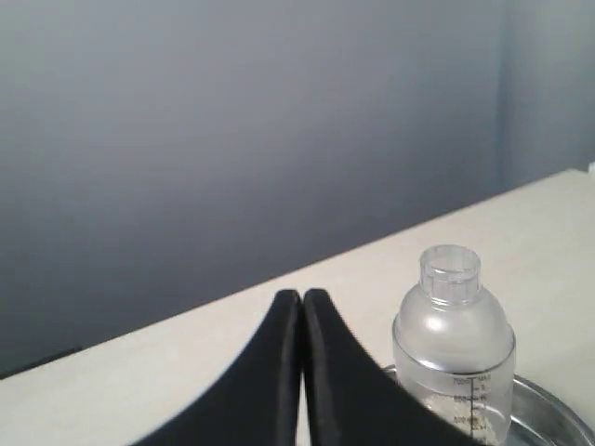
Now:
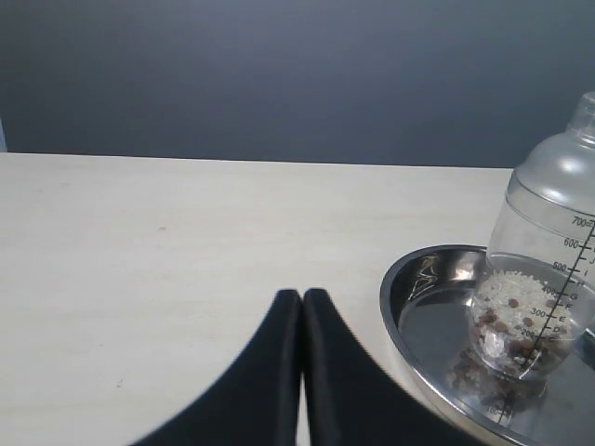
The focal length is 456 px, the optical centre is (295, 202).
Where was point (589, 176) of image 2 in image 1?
[452, 333]
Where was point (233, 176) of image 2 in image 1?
[145, 345]
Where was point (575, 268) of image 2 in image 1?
[473, 418]
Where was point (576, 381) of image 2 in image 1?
out of view
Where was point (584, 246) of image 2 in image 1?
[471, 399]
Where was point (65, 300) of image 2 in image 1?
out of view
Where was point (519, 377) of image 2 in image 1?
out of view
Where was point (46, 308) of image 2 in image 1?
out of view
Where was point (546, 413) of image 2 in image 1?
out of view
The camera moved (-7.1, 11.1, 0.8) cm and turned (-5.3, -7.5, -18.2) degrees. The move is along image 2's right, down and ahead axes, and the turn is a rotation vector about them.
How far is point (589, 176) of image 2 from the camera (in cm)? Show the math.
Match in image 1: (452, 333)
Lens distortion: small
Without the rotation = (452, 333) rotated by (5.3, 7.5, 18.2) degrees = (471, 347)
Parallax in y = 347 - 176 = 171 px
Pixels from centre = 347 - 202 = 145 px
Depth = (focal length × move down - pixels from centre × move ahead) / parallax = (456 × 11.1 - 145 × 0.8) / 171 = (5061.6 - 116) / 171 = 4945.6 / 171 = 28.9 cm
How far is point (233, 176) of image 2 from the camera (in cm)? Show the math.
Match in image 1: (145, 345)
Lens distortion: small
Without the rotation = (145, 345) rotated by (5.3, 7.5, 18.2) degrees = (182, 255)
Parallax in y = 255 - 176 = 79 px
Pixels from centre = 255 - 202 = 53 px
Depth = (focal length × move down - pixels from centre × move ahead) / parallax = (456 × 11.1 - 53 × 0.8) / 79 = (5061.6 - 42.4) / 79 = 5019.2 / 79 = 63.5 cm
